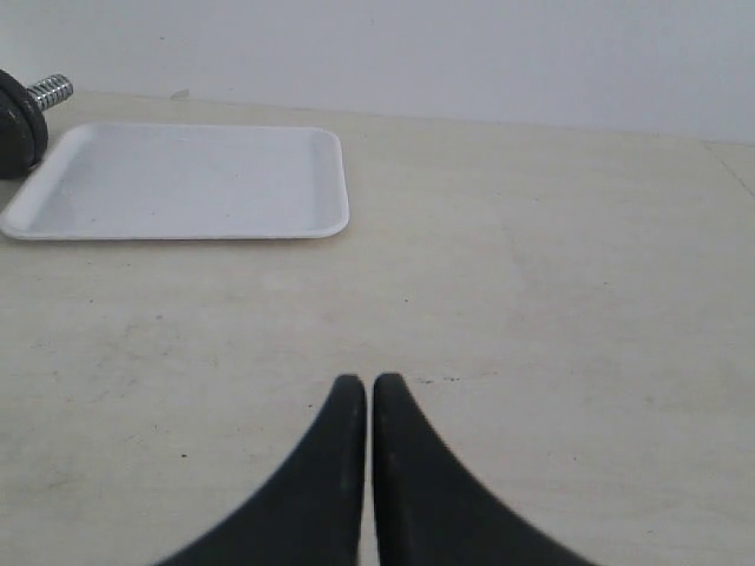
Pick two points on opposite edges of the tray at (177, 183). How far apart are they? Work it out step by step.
Physical size ≈ 26.5 cm
Edge pixels: (24, 181), (345, 181)
Size in pixels = 345 - 24 = 321 px
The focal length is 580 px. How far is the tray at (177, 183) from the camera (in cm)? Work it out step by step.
Distance = focal length * physical size / size in pixels = 580 * 26.5 / 321 = 47.9 cm
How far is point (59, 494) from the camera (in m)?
0.275
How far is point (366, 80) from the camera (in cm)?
65.3
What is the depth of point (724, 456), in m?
0.319
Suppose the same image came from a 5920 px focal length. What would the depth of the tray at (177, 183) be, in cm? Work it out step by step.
Distance = focal length * physical size / size in pixels = 5920 * 26.5 / 321 = 488.7 cm
